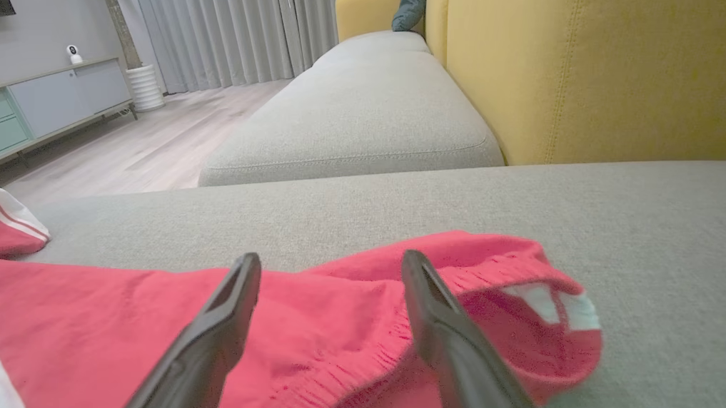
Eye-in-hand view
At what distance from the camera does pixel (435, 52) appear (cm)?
roughly 176.0 centimetres
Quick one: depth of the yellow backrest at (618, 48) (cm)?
roughly 44.7 centimetres
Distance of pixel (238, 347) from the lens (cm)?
roughly 8.1 centimetres
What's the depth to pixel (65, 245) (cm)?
roughly 33.2 centimetres
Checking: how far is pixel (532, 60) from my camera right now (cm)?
roughly 53.3 centimetres
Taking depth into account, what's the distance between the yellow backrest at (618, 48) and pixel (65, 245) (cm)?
roughly 65.8 centimetres
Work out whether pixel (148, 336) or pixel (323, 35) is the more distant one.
pixel (323, 35)
